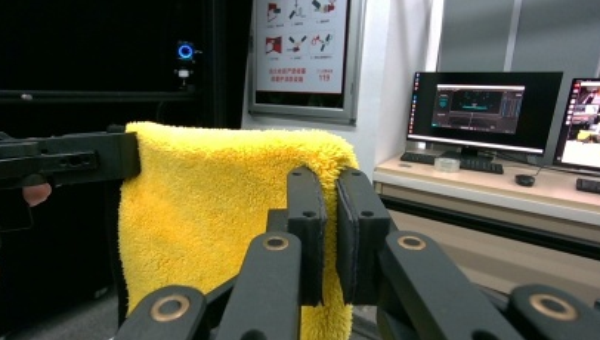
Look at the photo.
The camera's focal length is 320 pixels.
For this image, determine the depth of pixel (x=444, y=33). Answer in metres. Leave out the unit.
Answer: 1.77
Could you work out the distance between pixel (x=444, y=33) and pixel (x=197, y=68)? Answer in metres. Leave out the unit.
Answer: 1.33
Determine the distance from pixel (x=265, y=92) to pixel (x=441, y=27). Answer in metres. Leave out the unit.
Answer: 1.03
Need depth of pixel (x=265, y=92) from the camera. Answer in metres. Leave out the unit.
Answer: 1.68
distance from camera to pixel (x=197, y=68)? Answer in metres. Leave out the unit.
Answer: 1.48
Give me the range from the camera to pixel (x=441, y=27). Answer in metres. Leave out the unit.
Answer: 1.77
